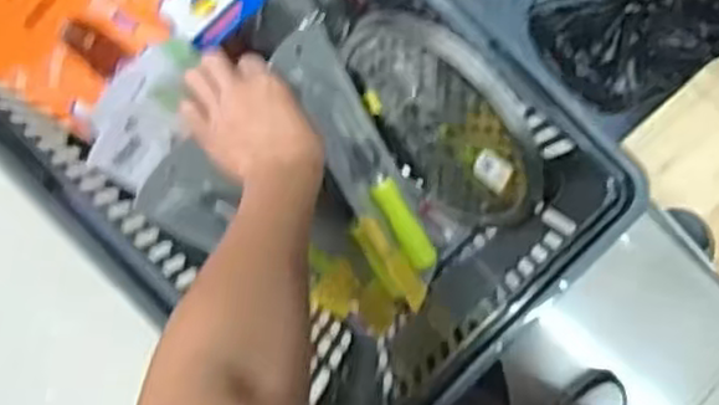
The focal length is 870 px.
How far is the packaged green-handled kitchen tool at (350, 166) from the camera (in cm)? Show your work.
Edges: (304, 19), (412, 311)
Real size across the line of sight ≈ 29.2 cm
Size in pixels = sqrt((412 - 304)^2 + (311 - 19)^2) = 311 px
Depth = focal length * real size / size in pixels = 870 * 29.2 / 311 = 81.7 cm
